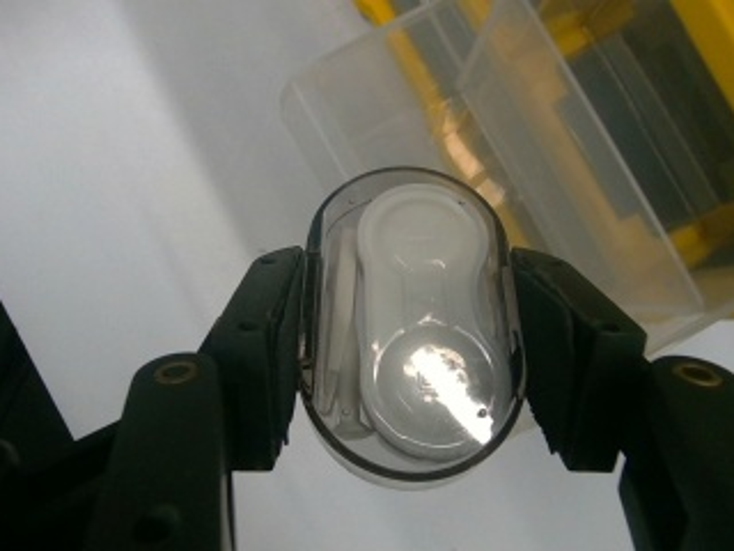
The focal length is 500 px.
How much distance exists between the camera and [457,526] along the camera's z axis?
32.0 cm

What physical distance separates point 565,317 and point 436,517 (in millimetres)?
289

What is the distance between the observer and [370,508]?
317 millimetres

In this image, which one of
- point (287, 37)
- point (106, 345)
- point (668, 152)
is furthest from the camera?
point (287, 37)

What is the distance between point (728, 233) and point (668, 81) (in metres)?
0.07

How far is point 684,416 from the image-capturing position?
57mm

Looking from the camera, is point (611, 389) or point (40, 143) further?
point (40, 143)

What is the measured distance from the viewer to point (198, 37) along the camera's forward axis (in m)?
0.34

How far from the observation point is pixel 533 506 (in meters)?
0.33

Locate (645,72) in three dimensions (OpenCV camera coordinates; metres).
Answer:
(0.127, -0.092, 0.225)

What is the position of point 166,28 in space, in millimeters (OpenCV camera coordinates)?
(-135, -166, 334)

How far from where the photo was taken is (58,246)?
0.32m

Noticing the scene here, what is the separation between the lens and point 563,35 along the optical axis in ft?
0.74

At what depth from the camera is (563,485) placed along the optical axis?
327 millimetres

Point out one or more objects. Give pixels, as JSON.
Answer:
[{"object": "clear drawer", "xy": [524, 138]}, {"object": "small clear case", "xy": [409, 334]}]

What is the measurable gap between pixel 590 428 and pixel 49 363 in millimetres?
331

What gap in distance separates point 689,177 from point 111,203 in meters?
0.33
